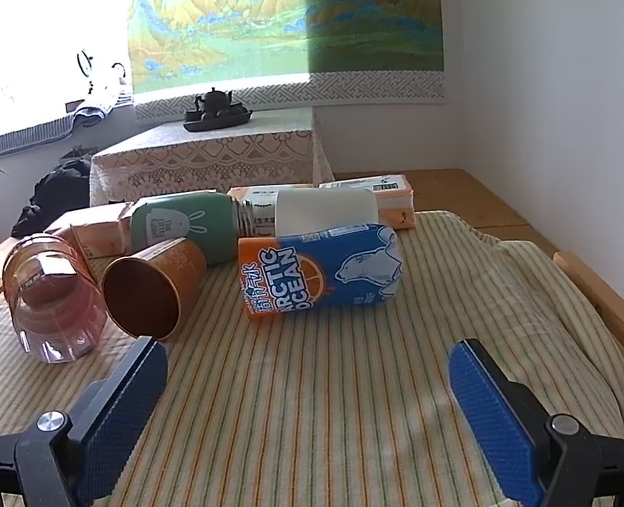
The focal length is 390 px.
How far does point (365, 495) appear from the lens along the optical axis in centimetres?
17.1

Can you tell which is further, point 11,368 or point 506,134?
point 506,134

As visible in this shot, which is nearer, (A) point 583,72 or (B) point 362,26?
(A) point 583,72

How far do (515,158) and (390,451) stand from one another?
52.12 inches

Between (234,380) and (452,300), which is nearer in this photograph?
(234,380)

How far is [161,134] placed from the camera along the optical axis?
1.297 metres

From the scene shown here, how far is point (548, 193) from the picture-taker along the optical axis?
3.453 feet

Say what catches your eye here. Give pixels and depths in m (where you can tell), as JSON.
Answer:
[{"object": "brown cup", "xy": [153, 289], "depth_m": 0.305}, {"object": "clear cup", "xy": [54, 301]}, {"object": "white cup", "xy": [326, 209], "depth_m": 0.368}, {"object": "green rabbit cup", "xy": [184, 225], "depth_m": 0.360}]

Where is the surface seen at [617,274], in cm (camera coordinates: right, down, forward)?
(75.0, 6.2, 74.3)

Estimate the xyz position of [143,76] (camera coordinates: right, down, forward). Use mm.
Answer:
(-799, -830, 1588)

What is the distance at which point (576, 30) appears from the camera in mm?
732

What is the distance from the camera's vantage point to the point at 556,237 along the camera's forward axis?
1.029 meters

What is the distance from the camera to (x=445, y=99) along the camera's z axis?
164.7 cm

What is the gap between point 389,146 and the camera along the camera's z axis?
175.9cm

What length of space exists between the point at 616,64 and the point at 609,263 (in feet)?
1.614

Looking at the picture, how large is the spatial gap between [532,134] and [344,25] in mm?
939

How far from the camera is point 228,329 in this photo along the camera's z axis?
1.007 ft

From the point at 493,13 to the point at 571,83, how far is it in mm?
552
